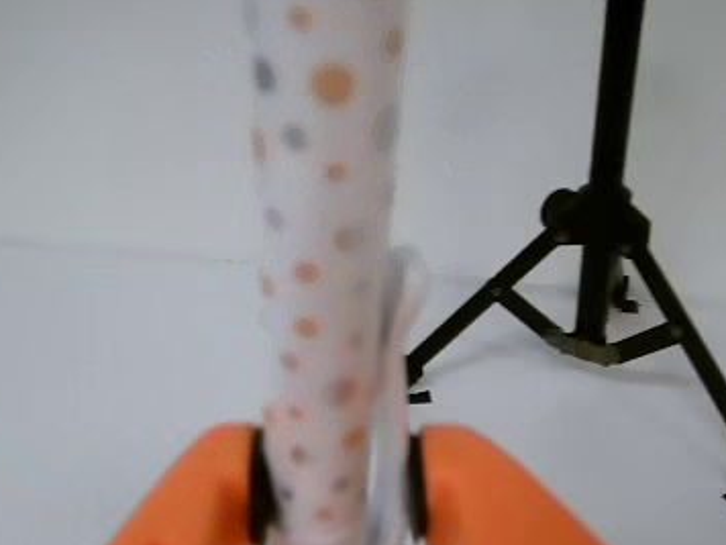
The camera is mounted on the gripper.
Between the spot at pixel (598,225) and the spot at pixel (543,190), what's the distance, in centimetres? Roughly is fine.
That's roughly 11 cm.
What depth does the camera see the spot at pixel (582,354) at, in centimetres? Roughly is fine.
Its depth is about 33 cm.
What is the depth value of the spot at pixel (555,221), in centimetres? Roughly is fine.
About 31 cm from the camera.
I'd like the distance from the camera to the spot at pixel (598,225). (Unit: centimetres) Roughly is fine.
Somewhere near 30 cm.
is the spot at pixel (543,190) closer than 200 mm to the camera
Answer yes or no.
no
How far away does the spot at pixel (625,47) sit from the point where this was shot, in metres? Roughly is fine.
It's 0.27 m away.
